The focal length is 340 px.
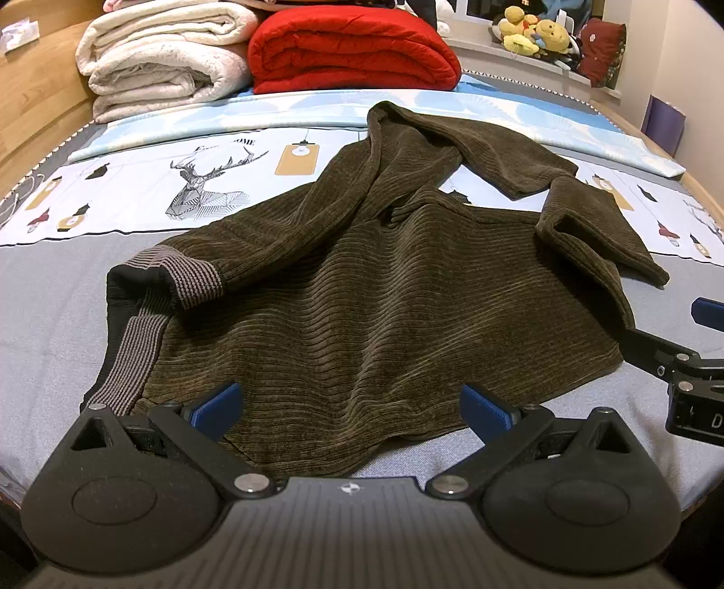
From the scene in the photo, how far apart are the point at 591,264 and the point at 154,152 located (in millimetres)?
743

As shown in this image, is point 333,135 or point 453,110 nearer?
point 333,135

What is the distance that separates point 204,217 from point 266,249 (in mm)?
181

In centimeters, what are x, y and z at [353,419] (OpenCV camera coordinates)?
(-0.1, 8.0, 22.3)

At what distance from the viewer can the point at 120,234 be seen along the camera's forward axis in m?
0.370

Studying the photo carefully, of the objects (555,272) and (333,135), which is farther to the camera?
(333,135)

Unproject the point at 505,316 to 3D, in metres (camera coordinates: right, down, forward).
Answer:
(0.135, 0.012, 0.281)

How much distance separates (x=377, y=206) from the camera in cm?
35.2

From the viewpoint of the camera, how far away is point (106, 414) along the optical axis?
0.074 metres

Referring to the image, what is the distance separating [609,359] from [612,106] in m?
1.575

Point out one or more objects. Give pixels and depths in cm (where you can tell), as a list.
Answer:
- bed (49, 326)
- grey striped waistband (180, 276): 22.3 cm
- white deer-print band (203, 190)

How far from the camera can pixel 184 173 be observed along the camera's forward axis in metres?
0.468

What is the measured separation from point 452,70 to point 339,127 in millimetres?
425

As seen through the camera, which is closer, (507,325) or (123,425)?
(123,425)

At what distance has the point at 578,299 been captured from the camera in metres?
0.304

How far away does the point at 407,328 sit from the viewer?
26.9 cm

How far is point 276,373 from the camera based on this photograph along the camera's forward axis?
0.789 feet

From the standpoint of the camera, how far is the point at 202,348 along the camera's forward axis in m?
0.253
